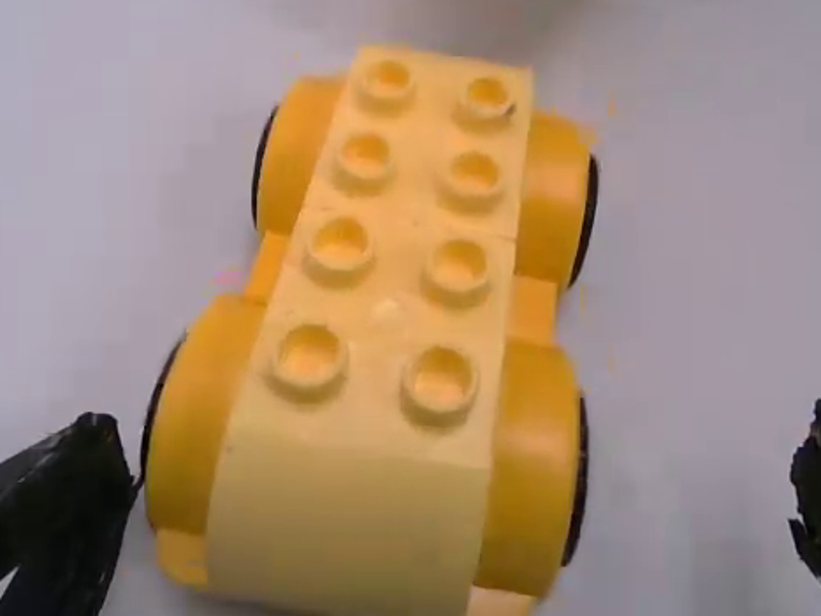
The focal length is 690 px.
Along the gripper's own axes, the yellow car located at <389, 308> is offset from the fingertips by 0.009 m to the left, 0.019 m up and 0.009 m forward.
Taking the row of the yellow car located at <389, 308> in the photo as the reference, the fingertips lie below it.
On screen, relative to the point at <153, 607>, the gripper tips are higher.
